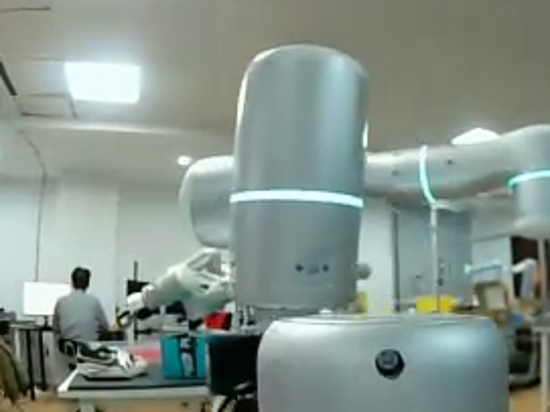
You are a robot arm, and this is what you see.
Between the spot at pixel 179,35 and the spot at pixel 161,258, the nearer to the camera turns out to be the spot at pixel 179,35.
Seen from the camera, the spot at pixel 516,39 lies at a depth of 230 cm.
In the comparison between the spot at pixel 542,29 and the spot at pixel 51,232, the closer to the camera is the spot at pixel 542,29.
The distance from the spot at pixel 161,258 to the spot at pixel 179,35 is 295 cm.
